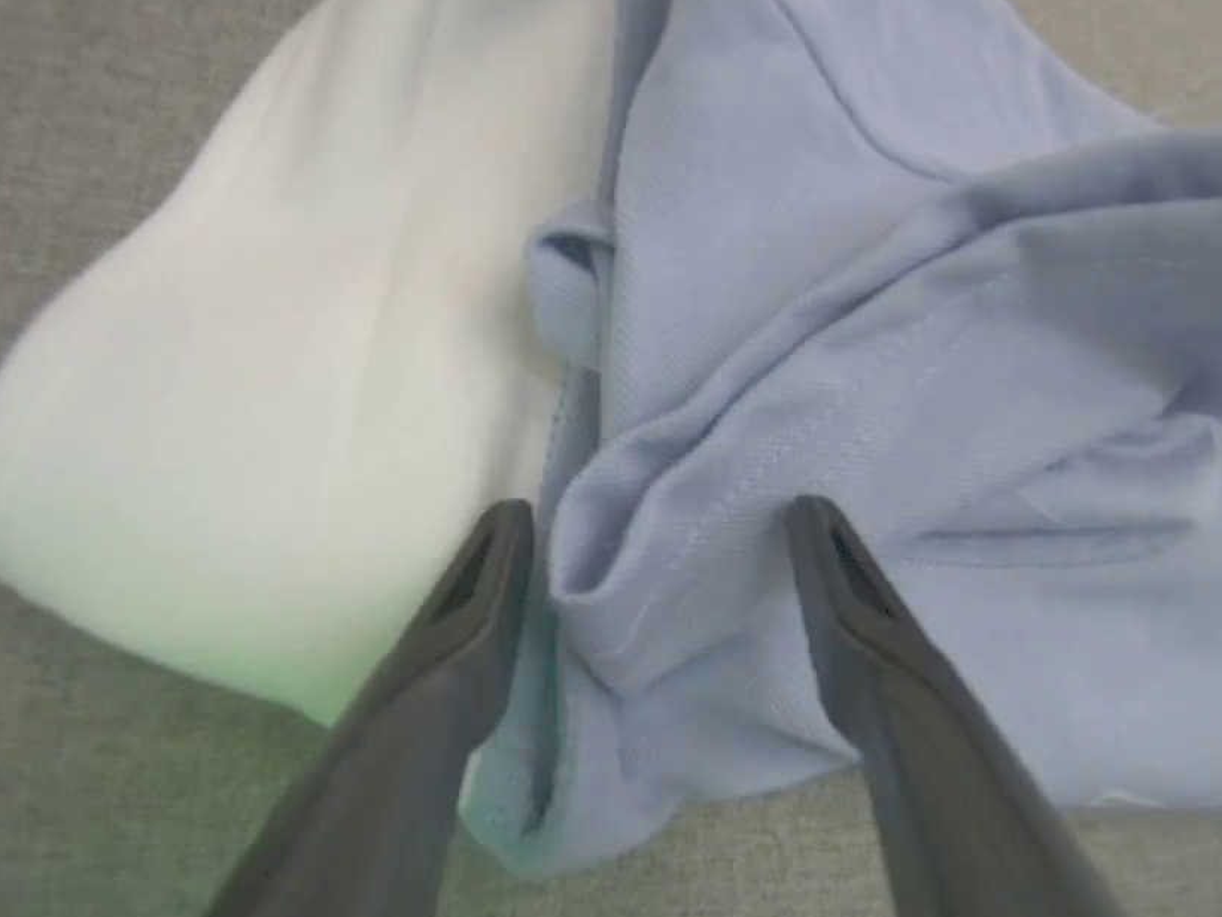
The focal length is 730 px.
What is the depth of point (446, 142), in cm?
12.7
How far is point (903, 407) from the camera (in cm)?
12.1
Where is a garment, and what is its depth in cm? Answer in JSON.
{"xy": [263, 418], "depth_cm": 10.8}
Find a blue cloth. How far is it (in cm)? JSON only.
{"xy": [1170, 403], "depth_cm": 14.3}
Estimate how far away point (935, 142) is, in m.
0.15
